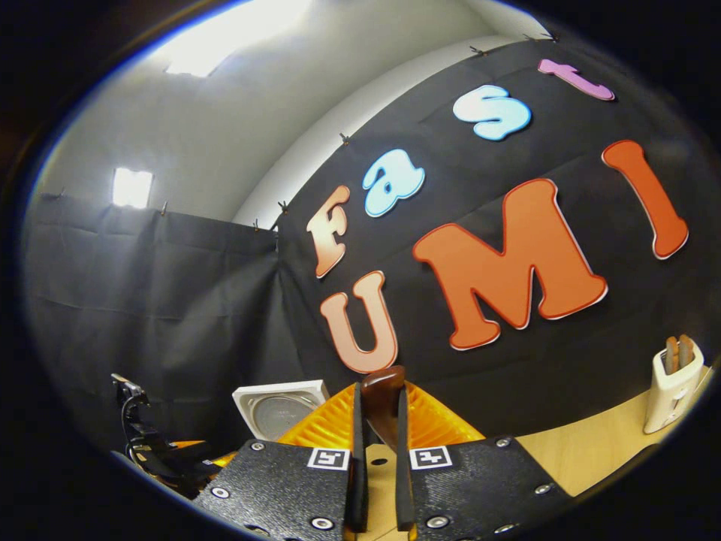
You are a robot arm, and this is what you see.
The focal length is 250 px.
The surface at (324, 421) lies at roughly 9 cm from the camera.
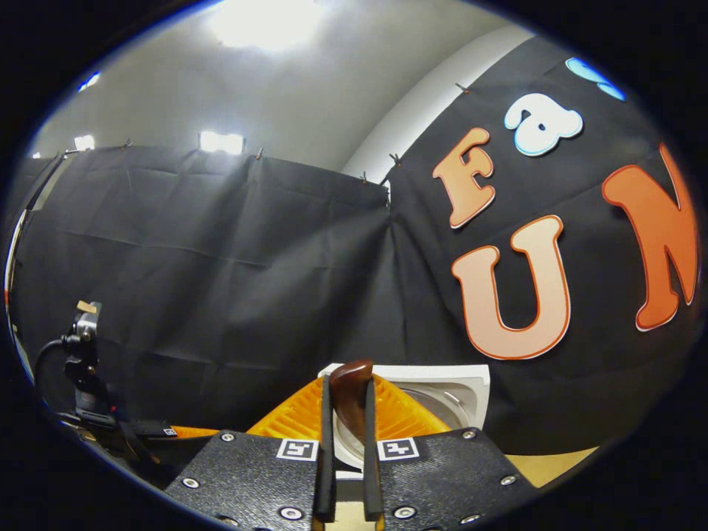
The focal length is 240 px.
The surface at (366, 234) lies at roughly 102 cm from the camera.
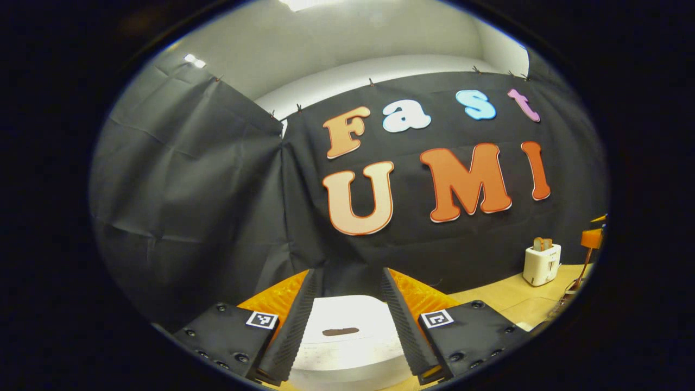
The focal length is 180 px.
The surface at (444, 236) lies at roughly 44 cm from the camera.
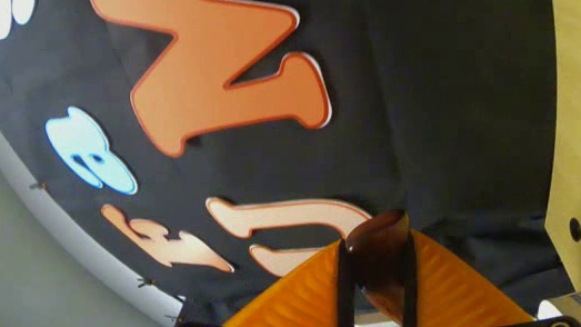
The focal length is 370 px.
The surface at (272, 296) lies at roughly 11 cm from the camera.
